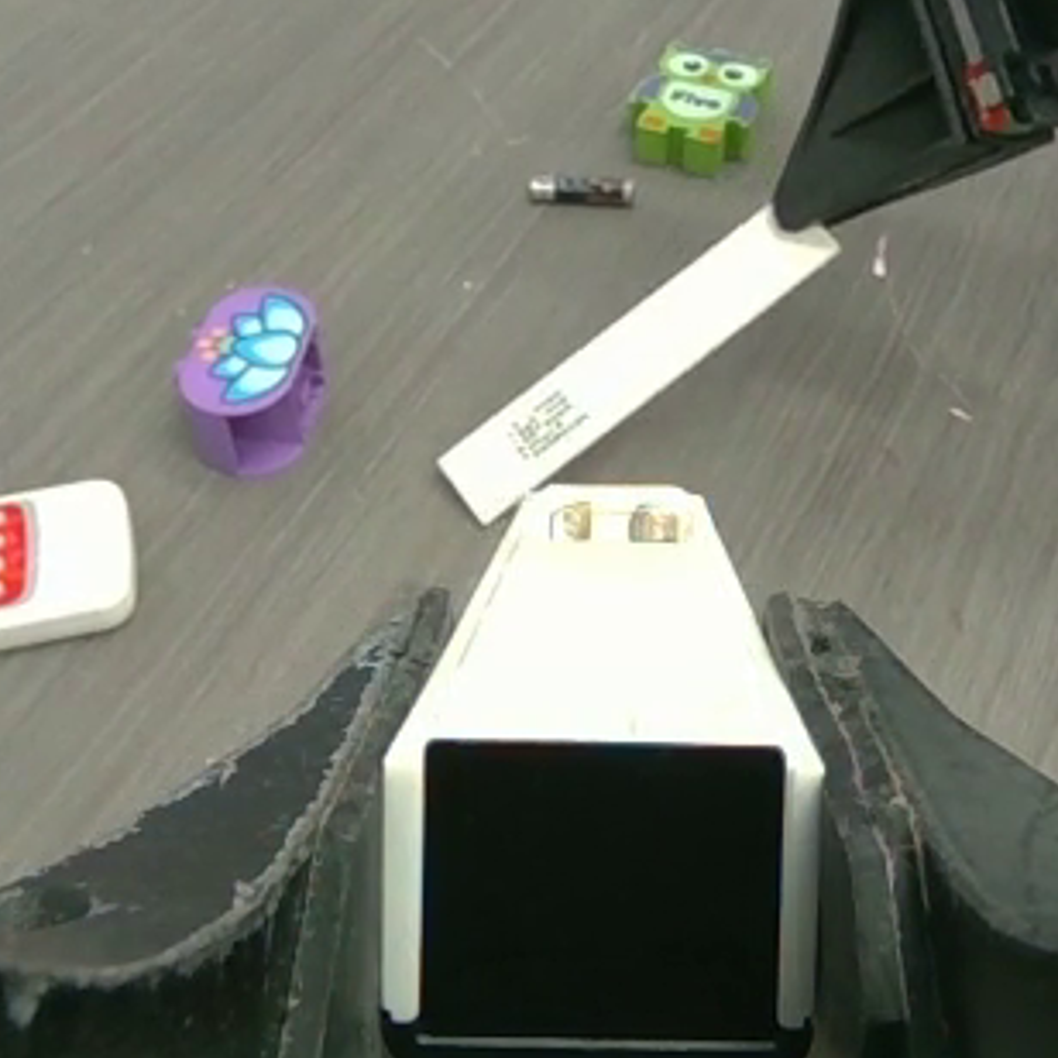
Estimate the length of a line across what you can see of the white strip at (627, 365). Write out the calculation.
Actual size: about 14.4 cm
Edges: (462, 494), (801, 231)
Apparent size = sqrt((801 - 462)^2 + (494 - 231)^2) = 429 px
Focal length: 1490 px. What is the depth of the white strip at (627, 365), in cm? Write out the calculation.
Depth = focal length * actual size / apparent size = 1490 * 14.4 / 429 = 50.0 cm
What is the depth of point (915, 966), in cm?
7.8
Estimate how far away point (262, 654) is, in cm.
46.0
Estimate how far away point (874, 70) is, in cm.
45.6
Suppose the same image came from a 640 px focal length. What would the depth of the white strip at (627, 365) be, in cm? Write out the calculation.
Depth = focal length * actual size / apparent size = 640 * 14.4 / 429 = 21.5 cm
